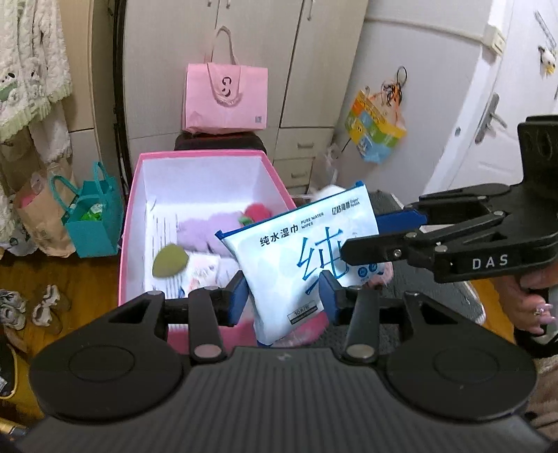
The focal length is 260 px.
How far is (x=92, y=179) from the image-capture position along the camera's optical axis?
3.304 feet

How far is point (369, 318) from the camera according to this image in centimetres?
7.7

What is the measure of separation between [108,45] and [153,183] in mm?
1007

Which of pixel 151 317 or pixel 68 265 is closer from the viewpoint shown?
pixel 151 317

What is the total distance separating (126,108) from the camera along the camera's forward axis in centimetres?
82.2

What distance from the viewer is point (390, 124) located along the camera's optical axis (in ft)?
2.911

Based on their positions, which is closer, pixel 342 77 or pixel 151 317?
pixel 151 317

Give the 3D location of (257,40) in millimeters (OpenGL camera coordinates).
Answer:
(-99, 697, -868)

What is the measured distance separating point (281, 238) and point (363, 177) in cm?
114.9

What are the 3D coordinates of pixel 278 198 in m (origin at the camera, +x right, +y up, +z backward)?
(-0.006, 0.023, -0.366)

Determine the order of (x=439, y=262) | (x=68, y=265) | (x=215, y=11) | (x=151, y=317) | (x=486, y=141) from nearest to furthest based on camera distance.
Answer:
(x=151, y=317), (x=439, y=262), (x=215, y=11), (x=486, y=141), (x=68, y=265)

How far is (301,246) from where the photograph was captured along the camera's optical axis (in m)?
0.154

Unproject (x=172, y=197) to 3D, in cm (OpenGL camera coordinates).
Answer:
(-18.6, 3.1, -41.6)

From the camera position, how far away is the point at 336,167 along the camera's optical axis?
1.368 metres

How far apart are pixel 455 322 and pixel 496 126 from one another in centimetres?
114.4

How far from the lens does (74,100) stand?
752 mm

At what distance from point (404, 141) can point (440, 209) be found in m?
0.887

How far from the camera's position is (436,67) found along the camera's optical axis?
2.336 ft

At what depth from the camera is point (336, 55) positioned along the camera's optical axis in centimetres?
104.5

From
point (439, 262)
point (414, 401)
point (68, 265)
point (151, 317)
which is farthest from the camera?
point (68, 265)

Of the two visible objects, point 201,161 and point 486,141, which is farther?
point 486,141

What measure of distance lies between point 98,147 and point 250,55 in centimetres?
78.3

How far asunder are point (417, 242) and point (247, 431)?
0.120 meters
